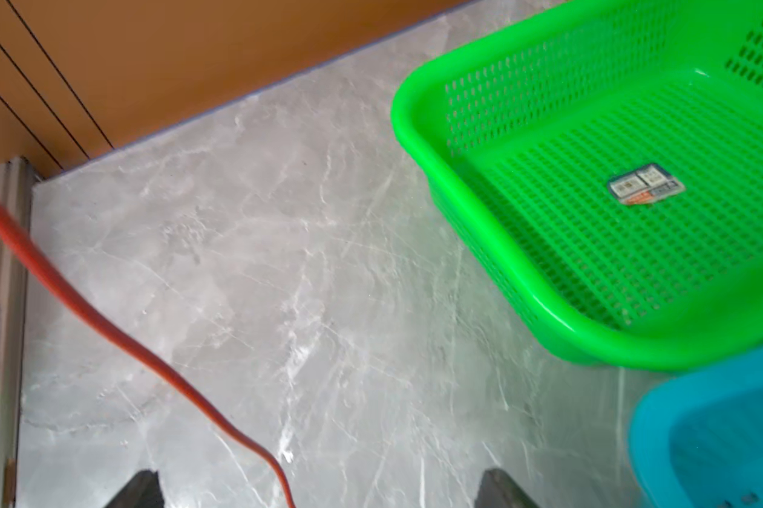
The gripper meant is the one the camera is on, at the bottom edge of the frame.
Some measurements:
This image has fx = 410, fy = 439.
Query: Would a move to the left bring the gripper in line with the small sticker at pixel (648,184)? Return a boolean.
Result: false
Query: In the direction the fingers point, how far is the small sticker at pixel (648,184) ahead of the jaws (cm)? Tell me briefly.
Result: Close to 28.5 cm.
